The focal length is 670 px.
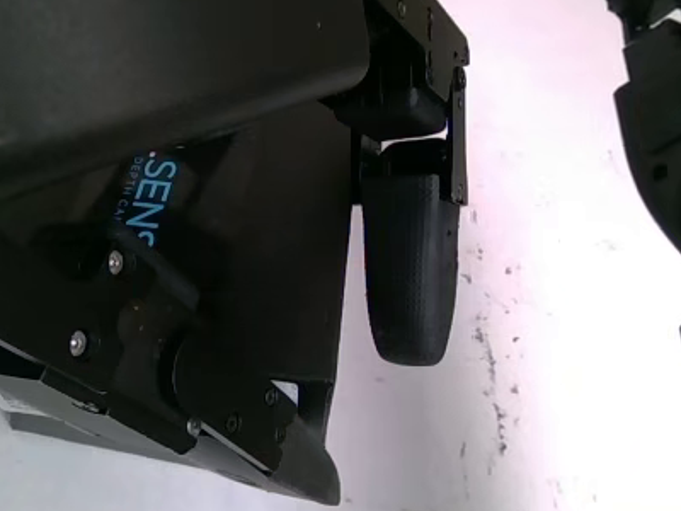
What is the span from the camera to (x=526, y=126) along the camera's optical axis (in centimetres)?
34.2

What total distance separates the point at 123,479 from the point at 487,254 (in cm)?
17.9

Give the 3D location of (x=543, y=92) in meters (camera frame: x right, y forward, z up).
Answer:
(0.109, 0.360, 0.088)

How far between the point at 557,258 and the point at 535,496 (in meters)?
0.111

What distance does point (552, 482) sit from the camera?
276 mm

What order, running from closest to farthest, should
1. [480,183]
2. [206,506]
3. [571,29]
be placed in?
1. [206,506]
2. [480,183]
3. [571,29]

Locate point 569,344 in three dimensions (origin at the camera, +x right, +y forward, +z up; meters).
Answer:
(0.103, 0.307, -0.040)

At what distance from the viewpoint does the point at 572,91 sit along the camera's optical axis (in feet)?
1.229

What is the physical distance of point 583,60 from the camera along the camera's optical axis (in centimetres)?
38.9

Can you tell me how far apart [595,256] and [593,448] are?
0.094 meters

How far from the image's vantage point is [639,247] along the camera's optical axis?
359 mm

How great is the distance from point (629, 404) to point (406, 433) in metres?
0.129

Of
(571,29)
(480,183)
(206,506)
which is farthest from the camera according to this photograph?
(571,29)

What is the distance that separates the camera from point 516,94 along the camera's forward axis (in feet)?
1.139

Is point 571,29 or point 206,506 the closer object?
point 206,506

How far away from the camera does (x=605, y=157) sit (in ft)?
1.212

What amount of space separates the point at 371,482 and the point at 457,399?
0.170 feet

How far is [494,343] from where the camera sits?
28.4 cm

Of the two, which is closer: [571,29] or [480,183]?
[480,183]

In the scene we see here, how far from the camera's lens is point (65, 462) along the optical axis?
0.182 meters

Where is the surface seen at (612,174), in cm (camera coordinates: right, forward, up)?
(14.7, 36.7, 4.4)
